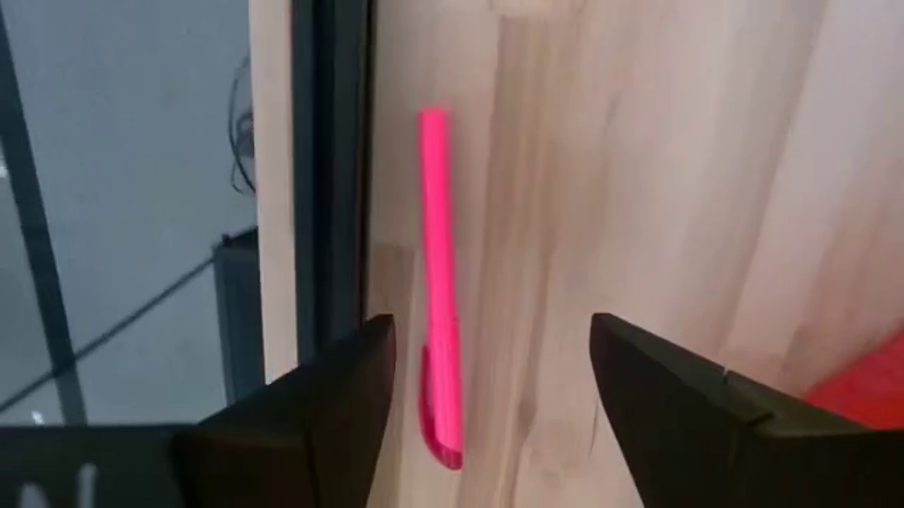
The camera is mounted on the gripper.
> Is my end effector aligned on the pink marker inside 30 mm? Return a boolean.
true
> How far do I shift left or right to line up with the black frame rail? (in mm) Leave out the unit. Count right as positive.
-48
> Ignoring left-right and up-down, how far ahead of the fingers along the approach axis is the black frame rail? (in mm) Leave out the unit.
43
